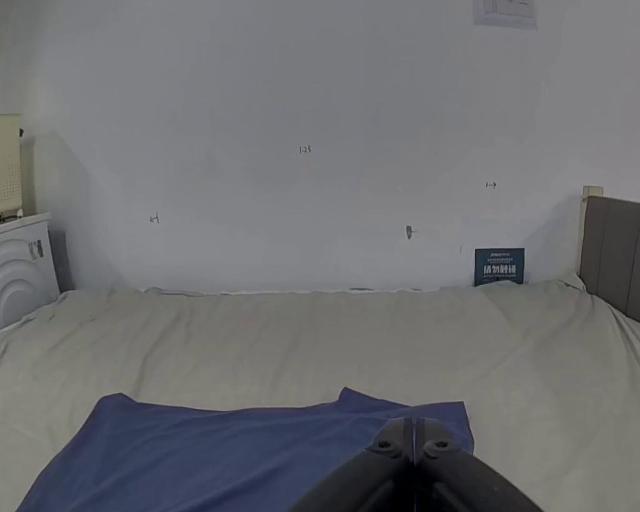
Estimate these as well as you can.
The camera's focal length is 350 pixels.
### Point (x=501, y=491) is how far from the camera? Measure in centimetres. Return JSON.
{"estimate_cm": 5.8}

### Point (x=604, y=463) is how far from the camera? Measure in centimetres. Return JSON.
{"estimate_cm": 28.7}

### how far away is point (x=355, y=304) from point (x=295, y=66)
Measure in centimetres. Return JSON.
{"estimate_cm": 79.5}

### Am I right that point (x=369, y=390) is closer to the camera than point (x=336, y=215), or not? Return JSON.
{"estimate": true}

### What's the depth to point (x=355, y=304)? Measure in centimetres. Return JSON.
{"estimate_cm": 100.1}

